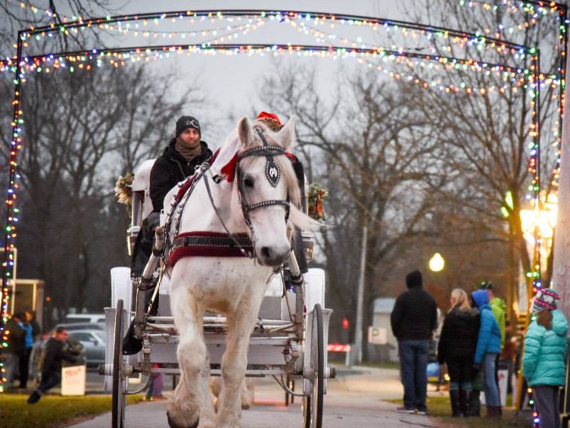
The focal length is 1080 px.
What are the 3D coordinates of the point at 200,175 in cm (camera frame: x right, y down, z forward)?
(-69, -32, 886)

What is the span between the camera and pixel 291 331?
391 inches

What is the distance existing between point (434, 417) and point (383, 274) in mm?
38586

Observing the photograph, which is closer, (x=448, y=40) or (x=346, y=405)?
(x=346, y=405)

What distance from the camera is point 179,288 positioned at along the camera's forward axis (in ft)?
27.6

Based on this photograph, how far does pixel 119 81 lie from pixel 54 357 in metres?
31.2

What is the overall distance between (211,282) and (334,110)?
44.2m

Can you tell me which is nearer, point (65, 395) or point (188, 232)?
point (188, 232)

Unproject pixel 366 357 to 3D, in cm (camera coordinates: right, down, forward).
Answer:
(499, 873, 6586)

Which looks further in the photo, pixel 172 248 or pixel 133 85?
pixel 133 85

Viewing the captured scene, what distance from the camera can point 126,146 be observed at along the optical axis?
2054 inches

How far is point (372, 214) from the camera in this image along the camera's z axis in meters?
34.5

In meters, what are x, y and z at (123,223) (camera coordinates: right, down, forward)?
(-8.62, 0.49, 58.09)

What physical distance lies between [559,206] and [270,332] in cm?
571

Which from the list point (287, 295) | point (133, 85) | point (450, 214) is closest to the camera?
point (287, 295)

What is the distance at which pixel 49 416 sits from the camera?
14516 millimetres

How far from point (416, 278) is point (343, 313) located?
5872 centimetres

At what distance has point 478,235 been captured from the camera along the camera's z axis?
29261mm

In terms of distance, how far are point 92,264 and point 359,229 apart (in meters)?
20.7

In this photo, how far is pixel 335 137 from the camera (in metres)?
51.0

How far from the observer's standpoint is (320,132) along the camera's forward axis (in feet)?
173

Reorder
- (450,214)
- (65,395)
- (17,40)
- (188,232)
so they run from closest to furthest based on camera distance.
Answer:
1. (188,232)
2. (17,40)
3. (65,395)
4. (450,214)

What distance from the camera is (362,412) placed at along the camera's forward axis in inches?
623
